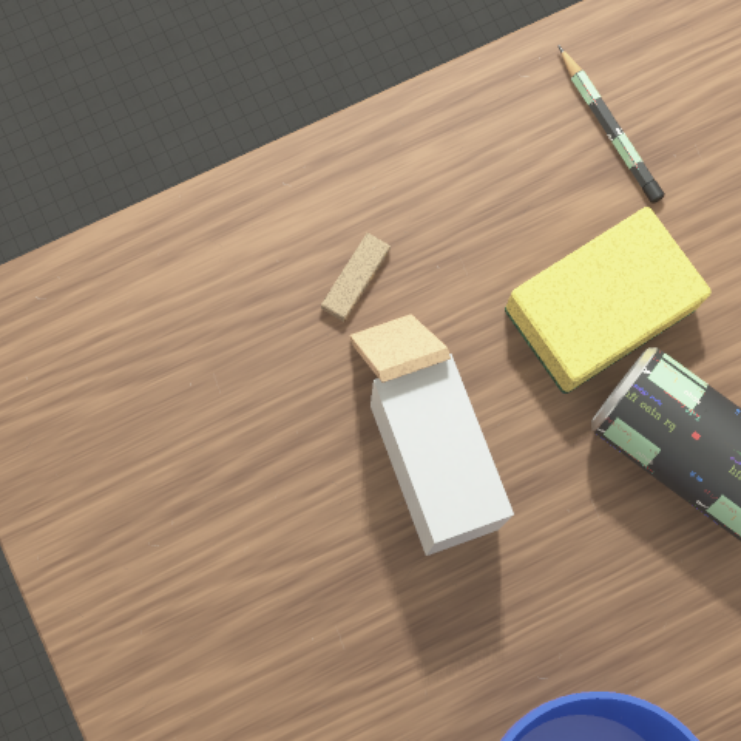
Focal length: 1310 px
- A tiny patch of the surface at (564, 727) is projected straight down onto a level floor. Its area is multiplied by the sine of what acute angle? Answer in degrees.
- around 90 degrees
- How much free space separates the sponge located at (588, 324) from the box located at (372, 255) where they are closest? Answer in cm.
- around 9 cm
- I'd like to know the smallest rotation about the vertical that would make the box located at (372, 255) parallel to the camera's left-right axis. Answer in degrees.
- around 59 degrees
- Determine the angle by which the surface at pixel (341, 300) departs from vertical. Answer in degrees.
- around 89 degrees
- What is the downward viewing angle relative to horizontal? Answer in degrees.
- around 76 degrees
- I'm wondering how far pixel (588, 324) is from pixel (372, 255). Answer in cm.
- around 15 cm
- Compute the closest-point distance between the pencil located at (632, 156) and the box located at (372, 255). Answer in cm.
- around 17 cm
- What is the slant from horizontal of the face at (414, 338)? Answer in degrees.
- around 60 degrees
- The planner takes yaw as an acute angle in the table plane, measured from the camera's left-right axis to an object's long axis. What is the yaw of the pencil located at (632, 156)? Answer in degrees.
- around 61 degrees
